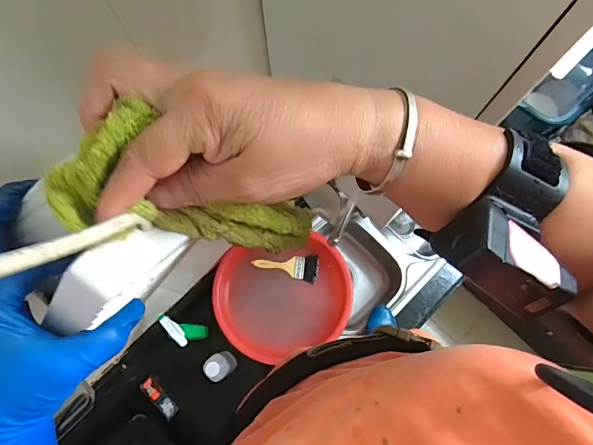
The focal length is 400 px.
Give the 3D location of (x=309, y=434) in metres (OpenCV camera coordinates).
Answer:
(0.007, 0.110, 0.207)

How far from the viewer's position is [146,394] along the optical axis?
1.13 metres

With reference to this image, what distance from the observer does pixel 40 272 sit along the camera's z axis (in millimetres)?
204

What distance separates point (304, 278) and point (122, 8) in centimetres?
89.5

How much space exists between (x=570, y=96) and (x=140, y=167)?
1.38 metres

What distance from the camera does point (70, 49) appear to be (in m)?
0.38

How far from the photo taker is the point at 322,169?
184mm

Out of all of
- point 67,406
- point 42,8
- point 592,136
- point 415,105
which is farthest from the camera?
point 592,136

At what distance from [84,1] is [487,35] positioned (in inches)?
14.50

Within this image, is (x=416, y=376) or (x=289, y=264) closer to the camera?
(x=416, y=376)

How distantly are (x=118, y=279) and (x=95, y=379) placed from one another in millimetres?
1064

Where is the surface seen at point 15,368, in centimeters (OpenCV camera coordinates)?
(-13.8, 7.2, 19.7)

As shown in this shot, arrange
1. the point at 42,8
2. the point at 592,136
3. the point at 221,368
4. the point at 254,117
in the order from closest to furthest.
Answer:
1. the point at 254,117
2. the point at 42,8
3. the point at 221,368
4. the point at 592,136

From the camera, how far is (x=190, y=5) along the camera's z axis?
436 mm

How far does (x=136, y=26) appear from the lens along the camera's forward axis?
421 millimetres

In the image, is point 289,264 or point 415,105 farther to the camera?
point 289,264

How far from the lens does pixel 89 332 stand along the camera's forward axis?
209mm

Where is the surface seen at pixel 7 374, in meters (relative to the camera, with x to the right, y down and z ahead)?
(-0.141, 0.074, 0.197)

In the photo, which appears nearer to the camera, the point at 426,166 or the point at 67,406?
the point at 426,166

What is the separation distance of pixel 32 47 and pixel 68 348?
0.971ft

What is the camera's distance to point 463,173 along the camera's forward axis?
0.641 ft

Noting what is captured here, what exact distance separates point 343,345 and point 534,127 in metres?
1.16

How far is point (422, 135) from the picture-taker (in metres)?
0.19
